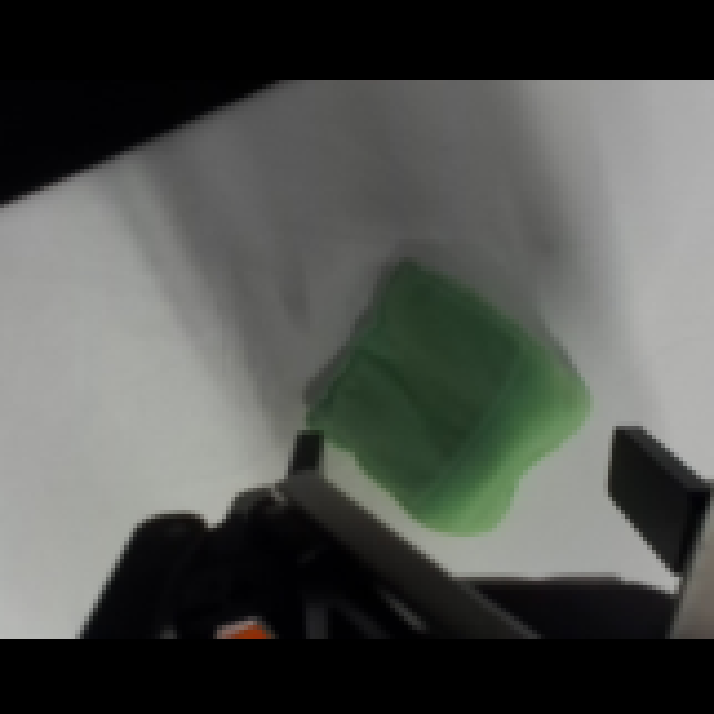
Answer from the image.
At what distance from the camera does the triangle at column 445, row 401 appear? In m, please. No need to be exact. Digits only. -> 0.20
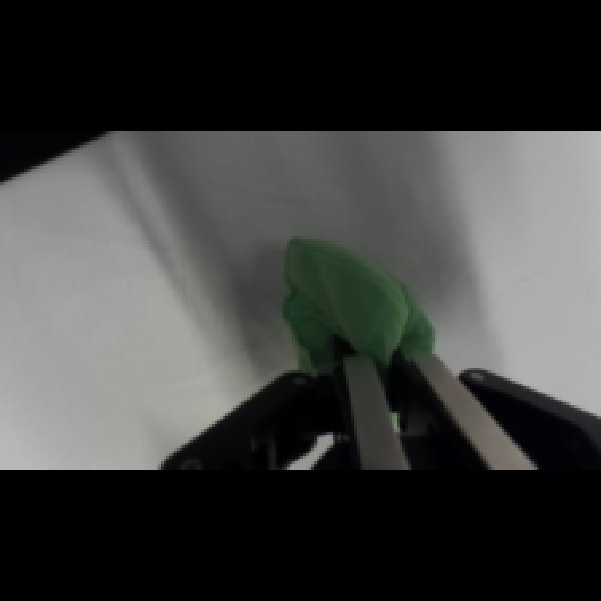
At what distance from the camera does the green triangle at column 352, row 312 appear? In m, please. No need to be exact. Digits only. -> 0.12
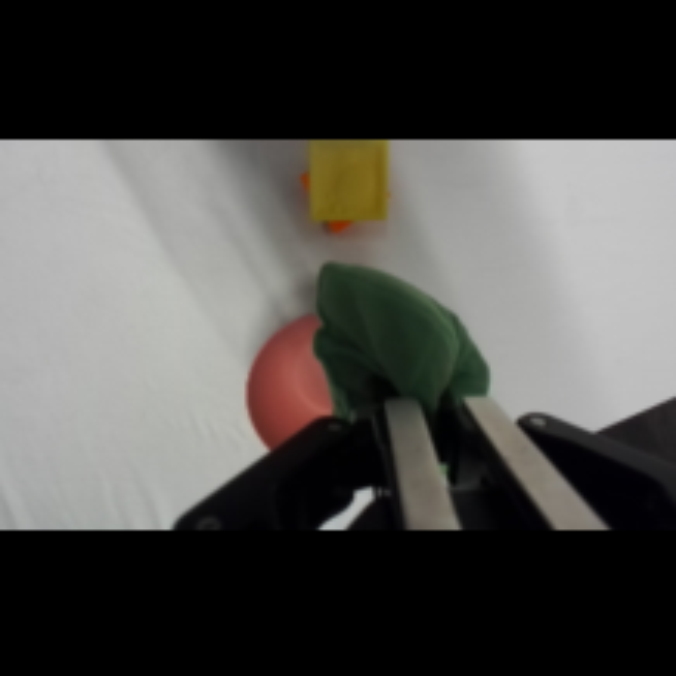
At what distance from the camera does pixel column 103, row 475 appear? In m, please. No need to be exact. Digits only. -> 0.44
